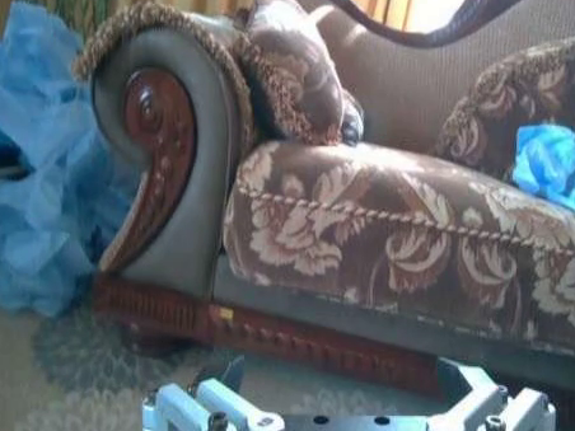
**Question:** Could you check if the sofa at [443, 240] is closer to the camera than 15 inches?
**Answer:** no

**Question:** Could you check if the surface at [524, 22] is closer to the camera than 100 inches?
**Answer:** yes

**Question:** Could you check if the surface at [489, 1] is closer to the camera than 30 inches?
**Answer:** no

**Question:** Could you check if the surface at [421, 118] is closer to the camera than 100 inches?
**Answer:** yes

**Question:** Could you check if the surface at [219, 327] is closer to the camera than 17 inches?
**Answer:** no

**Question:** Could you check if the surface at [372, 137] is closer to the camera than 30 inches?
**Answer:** no

